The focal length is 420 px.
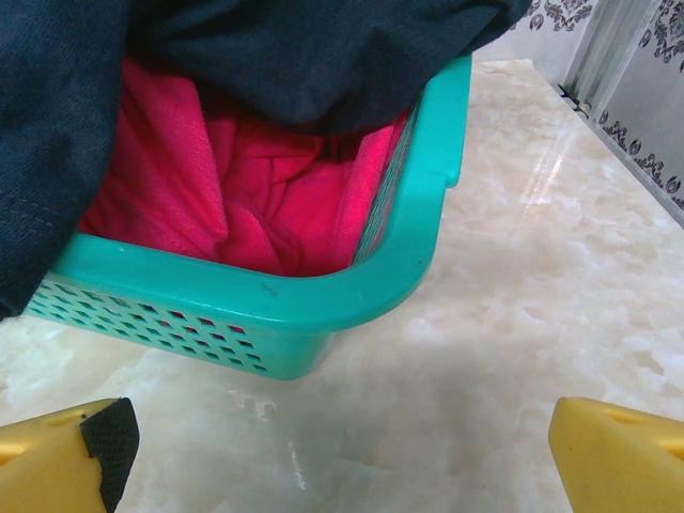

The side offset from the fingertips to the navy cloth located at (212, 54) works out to 4.5 centimeters left.
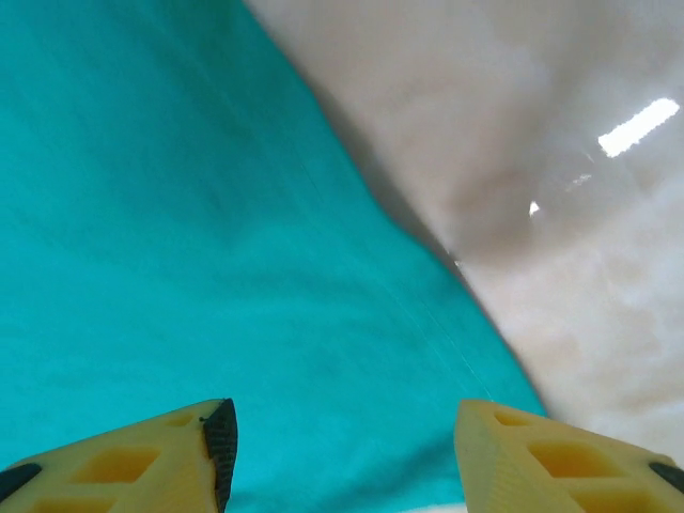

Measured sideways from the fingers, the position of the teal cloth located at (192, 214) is 4.3 centimeters left.
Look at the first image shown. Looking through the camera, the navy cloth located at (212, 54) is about 14.6 centimeters away.
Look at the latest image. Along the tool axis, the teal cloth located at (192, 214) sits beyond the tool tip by 4.4 centimeters.
